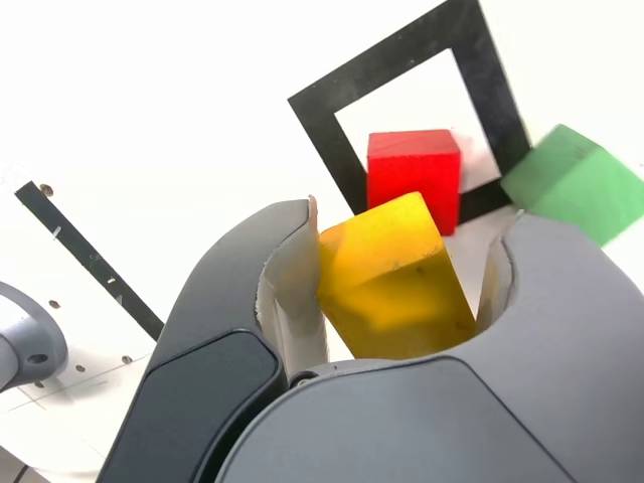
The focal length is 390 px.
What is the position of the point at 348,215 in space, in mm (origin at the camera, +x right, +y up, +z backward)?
(17, 15, -229)

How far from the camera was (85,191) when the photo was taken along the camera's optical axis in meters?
0.25

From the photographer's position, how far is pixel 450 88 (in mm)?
188

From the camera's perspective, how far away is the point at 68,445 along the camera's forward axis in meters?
0.40

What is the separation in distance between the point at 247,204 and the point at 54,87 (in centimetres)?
12.3

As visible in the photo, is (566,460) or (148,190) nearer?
(566,460)

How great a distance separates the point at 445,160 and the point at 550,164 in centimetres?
5.2

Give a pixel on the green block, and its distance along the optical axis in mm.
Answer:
[574,181], 162 mm

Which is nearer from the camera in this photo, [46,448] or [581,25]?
[581,25]

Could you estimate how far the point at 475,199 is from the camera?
0.21 metres

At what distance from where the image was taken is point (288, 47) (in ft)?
0.62

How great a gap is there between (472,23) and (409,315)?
140 millimetres

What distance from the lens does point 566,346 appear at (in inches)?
2.37

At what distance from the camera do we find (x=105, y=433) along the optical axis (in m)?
0.38

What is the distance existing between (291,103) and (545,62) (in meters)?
0.12

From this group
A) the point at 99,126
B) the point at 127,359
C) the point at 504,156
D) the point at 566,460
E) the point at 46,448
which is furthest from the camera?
the point at 46,448

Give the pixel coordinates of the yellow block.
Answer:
[387, 272]

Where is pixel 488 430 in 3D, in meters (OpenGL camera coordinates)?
(0.022, -0.024, -0.051)

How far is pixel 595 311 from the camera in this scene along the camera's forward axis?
6.6 centimetres

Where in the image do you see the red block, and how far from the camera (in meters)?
(415, 181), 0.172 meters

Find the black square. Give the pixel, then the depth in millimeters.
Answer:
[372, 70], 189 millimeters
